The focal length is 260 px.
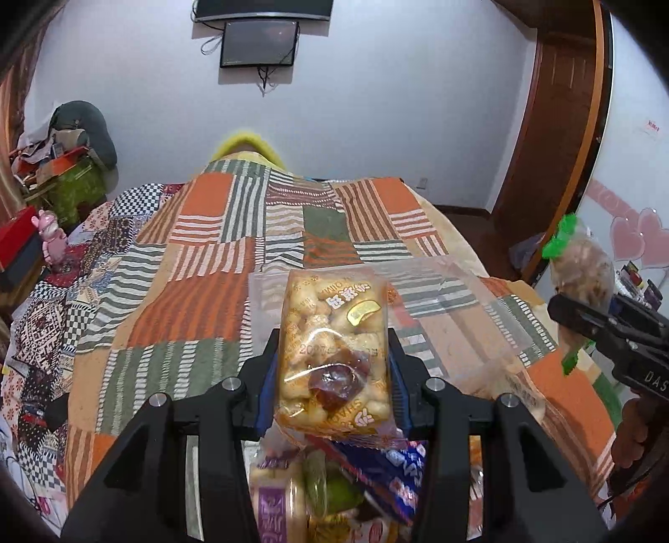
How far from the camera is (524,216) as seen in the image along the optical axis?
5.595 feet

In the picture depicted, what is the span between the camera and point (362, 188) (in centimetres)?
73.3

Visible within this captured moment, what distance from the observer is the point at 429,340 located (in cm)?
28.7

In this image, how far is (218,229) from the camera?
0.530 meters

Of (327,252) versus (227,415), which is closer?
(227,415)

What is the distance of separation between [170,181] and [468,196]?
2.335 metres

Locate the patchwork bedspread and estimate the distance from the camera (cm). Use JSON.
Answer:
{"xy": [188, 293], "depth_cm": 34.7}

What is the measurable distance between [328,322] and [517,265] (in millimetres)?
1901

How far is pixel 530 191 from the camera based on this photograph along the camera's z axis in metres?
1.595

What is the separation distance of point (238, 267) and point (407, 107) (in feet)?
5.106

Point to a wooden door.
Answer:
[548,138]

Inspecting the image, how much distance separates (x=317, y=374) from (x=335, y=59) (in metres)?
1.598

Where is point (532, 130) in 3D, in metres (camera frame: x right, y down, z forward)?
(1.634, -1.164, 1.423)

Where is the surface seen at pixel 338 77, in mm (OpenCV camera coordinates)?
(20, -1113, 1181)

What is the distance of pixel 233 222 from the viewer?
21.44 inches

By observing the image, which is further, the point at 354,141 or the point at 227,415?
the point at 354,141

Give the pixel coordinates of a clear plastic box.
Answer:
[443, 318]

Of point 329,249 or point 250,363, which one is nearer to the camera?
point 250,363

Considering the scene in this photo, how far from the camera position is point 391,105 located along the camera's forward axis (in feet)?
4.461

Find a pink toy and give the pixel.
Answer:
[52, 242]

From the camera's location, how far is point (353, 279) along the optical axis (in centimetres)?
12.0
